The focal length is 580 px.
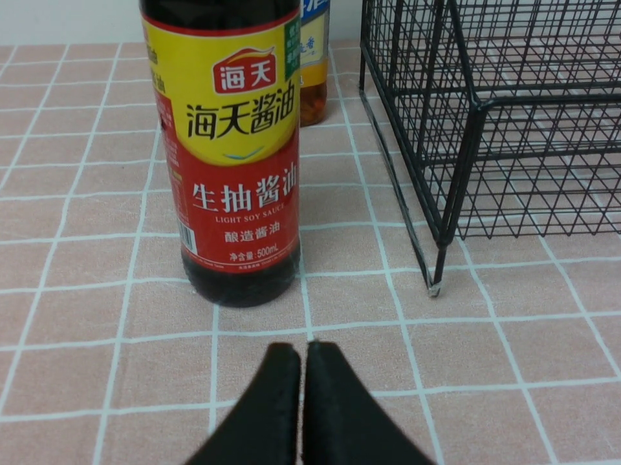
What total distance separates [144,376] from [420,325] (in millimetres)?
139

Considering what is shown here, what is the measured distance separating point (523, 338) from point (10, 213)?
310 mm

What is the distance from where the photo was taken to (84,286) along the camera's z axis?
1.041 feet

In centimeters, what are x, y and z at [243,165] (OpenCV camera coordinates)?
(-2.7, -2.7, 23.6)

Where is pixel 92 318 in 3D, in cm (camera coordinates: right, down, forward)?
(-11.3, 4.5, 30.1)

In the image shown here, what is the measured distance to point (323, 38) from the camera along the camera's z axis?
1.330ft

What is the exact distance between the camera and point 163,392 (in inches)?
10.53

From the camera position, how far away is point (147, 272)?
32.7 centimetres

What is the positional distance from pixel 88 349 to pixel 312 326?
4.40 inches

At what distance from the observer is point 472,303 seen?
315 millimetres

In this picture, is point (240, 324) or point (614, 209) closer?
point (240, 324)

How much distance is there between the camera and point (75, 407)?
261 millimetres

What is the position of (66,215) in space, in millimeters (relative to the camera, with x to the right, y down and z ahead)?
(-153, -11, 363)

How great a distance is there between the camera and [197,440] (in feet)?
0.82

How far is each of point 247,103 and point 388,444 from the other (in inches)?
6.34

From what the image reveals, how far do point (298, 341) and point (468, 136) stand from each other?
12.9cm

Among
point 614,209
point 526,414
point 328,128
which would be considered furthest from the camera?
point 328,128

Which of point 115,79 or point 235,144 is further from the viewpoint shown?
point 115,79

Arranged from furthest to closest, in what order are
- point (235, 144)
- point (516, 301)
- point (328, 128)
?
point (328, 128) → point (516, 301) → point (235, 144)

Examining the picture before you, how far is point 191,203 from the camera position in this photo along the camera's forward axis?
10.01 inches

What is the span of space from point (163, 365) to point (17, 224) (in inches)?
5.92

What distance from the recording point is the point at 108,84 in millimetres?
491

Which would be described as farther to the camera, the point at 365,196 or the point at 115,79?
the point at 115,79
